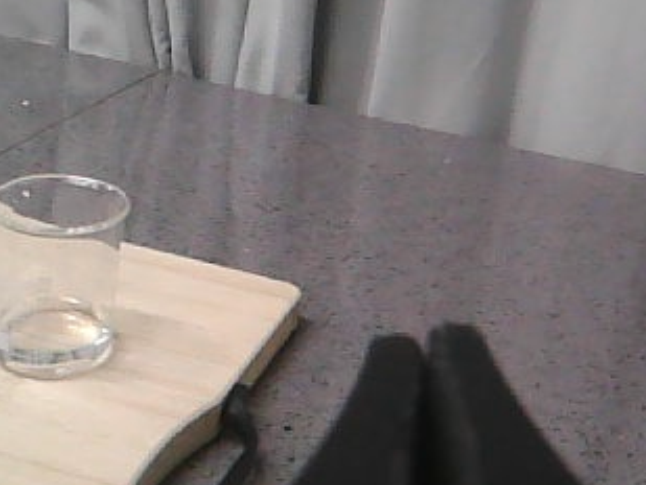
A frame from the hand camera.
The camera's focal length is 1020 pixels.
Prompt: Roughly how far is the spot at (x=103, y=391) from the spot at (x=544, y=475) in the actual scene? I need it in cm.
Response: 31.8

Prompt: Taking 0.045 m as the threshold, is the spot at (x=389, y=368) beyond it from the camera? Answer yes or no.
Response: Yes.

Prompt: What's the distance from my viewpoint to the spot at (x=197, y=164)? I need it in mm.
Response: 651

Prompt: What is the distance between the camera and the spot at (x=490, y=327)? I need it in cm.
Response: 50.0

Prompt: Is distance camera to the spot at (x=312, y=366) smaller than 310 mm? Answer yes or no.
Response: No.

